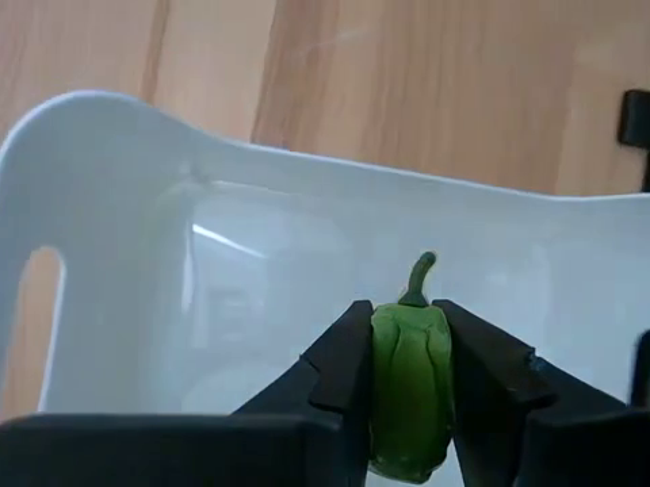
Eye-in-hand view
nearer to lens (the spot at pixel 325,388 / the white basket @ 99,115): the spot at pixel 325,388
the small green pepper @ 410,386 camera distance: 8.1 cm
the spot at pixel 251,310 depth value: 18.7 cm
the spot at pixel 239,65 camera depth: 19.0 cm
which farther the spot at pixel 540,58 vs the spot at pixel 92,357: the spot at pixel 540,58
depth of the spot at pixel 195,398: 18.4 cm
